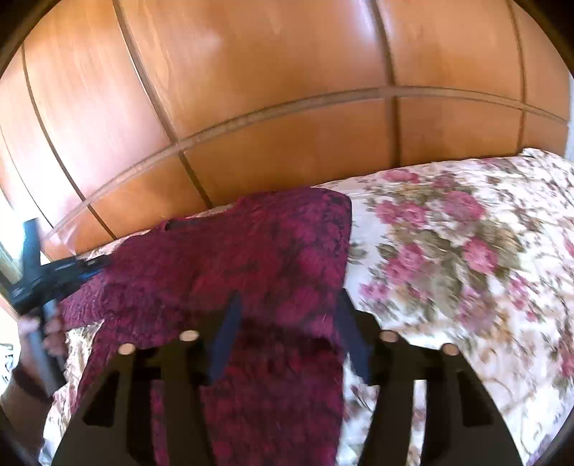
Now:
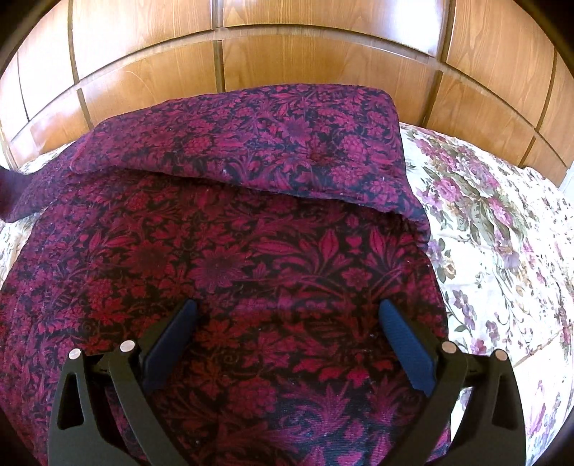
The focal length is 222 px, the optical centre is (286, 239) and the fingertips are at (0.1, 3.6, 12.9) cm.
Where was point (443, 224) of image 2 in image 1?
[383, 319]
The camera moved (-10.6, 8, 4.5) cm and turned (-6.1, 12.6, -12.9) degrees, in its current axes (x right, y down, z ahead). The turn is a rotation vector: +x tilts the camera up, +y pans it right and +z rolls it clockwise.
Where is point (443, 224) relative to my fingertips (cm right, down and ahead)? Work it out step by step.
Same point in image 1: (383, 319)
Lens distortion: too large to triangulate
Depth ≈ 15.8 cm
Right of the camera ≈ 13.7 cm
Down from the camera ≈ -1.3 cm
From the fingertips = (right, down, depth) − fingertips = (13.7, -1.3, 15.8) − (0.1, 3.6, 12.9) = (13.6, -4.9, 2.9) cm
If I closed now, would that point be between the fingertips? no
